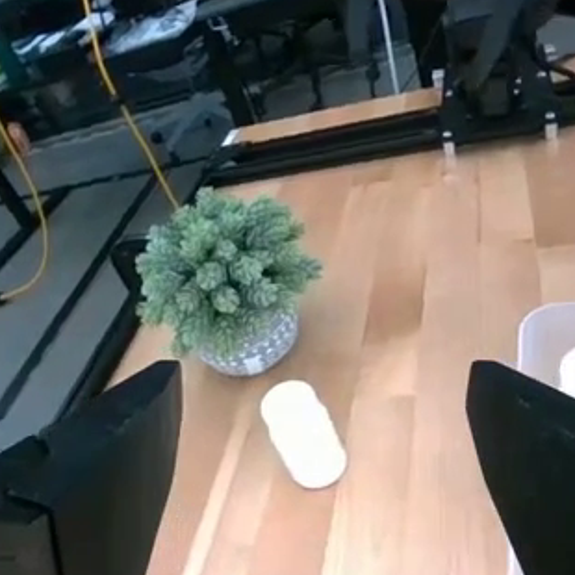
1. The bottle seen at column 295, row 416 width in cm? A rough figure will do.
About 4 cm
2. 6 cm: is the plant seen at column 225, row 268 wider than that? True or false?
True
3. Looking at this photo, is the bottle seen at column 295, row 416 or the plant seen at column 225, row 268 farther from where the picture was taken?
The plant
